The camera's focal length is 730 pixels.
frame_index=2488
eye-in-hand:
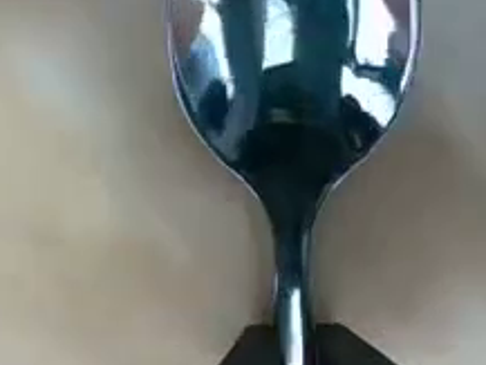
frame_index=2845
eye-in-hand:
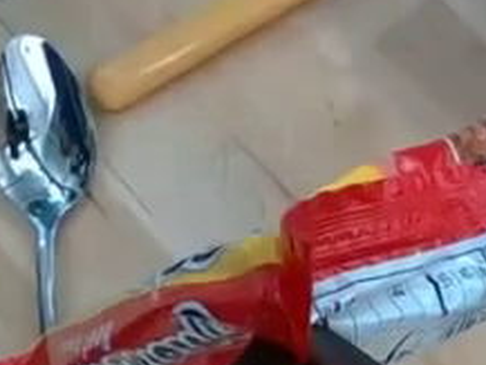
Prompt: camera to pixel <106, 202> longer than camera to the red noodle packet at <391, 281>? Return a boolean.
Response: true

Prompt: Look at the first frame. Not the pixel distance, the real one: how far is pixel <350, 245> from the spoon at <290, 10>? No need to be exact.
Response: roughly 3cm

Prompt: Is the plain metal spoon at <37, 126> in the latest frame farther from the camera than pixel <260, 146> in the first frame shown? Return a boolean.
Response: true

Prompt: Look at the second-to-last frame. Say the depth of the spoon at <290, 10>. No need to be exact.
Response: roughly 9cm

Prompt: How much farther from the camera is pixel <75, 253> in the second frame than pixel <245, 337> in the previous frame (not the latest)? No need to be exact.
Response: 16cm

